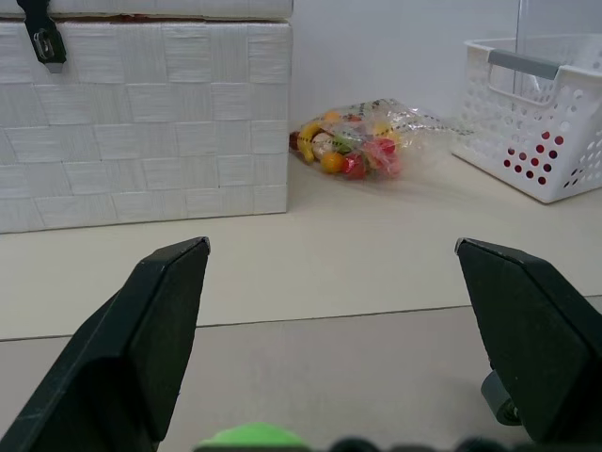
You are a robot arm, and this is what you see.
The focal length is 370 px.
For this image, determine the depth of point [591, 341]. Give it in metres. 0.058m
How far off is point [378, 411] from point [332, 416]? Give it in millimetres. 26mm
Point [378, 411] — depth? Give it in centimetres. 20.6cm
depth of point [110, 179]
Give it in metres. 0.320m
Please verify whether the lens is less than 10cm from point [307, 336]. No
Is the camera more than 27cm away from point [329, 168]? Yes
